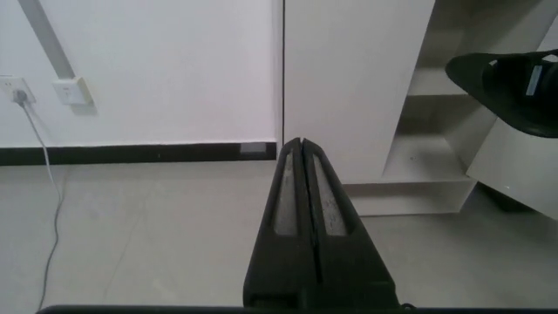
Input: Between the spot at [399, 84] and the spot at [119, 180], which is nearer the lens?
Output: the spot at [399, 84]
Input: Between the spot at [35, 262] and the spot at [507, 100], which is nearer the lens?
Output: the spot at [507, 100]
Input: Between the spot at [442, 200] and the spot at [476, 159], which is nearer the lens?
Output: the spot at [476, 159]
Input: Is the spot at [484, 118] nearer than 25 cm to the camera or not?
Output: nope
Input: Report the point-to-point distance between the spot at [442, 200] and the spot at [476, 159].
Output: around 17.7 cm
